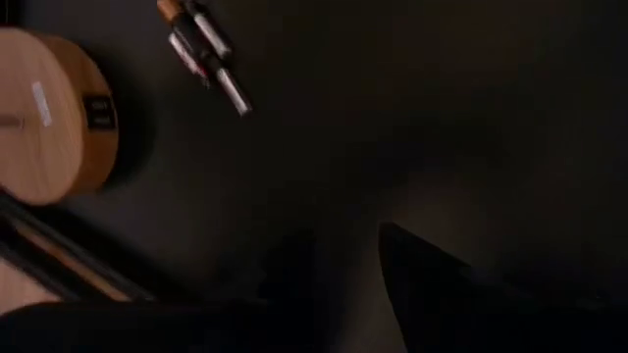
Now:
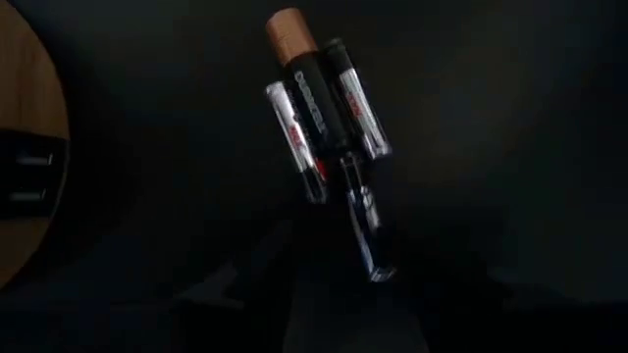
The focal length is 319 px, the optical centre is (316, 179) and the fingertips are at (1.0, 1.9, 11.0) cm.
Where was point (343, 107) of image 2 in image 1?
[200, 35]
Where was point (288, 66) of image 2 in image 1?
[172, 23]
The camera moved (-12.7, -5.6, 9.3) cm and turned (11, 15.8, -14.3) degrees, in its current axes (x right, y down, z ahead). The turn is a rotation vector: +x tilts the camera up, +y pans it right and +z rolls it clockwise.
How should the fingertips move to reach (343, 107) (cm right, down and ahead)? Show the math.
In image 1: (200, 35)
Lens distortion: small
With the camera's turn undone = (200, 35) rotated by (-11, -15.8, 14.3) degrees = (138, 54)
Parallax in x = 138 - 343 = -205 px
Pixels from centre = 138 - 316 = -178 px
Depth = (focal length * move right - pixels from centre * move ahead) / parallax = (319 * (-12.7) - (-178) * 9.3) / (-205) = (-4051.3 - (-1655.4)) / (-205) = -2395.9 / (-205) = 11.7 cm
Right of the camera = (x - centre x) * depth / focal length = (343 - 316) * 11.7 / 319 = 1.0 cm
Down from the camera = (y - centre y) * depth / focal length = (107 - 179) * 11.7 / 319 = -2.6 cm
Offset = (right, down, depth) - fingertips = (1.0, -2.6, 11.7) - (1.0, 1.9, 11.0) = (0.0, -4.5, 0.7) cm
If I closed now, would that point be between the fingertips? no
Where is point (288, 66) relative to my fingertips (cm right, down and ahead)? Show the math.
In image 1: (172, 23)
Lens distortion: small
With the camera's turn undone = (172, 23) rotated by (-11, -15.8, 14.3) degrees = (111, 32)
Parallax in x = 111 - 288 = -177 px
Pixels from centre = 111 - 316 = -205 px
Depth = (focal length * move right - pixels from centre * move ahead) / parallax = (319 * (-12.7) - (-205) * 9.3) / (-177) = (-4051.3 - (-1906.5)) / (-177) = -2144.8 / (-177) = 12.1 cm
Right of the camera = (x - centre x) * depth / focal length = (288 - 316) * 12.1 / 319 = -1.1 cm
Down from the camera = (y - centre y) * depth / focal length = (66 - 179) * 12.1 / 319 = -4.3 cm
Offset = (right, down, depth) - fingertips = (-1.1, -4.3, 12.1) - (1.0, 1.9, 11.0) = (-2.1, -6.2, 1.1) cm
If I closed now, would that point be between the fingertips? no
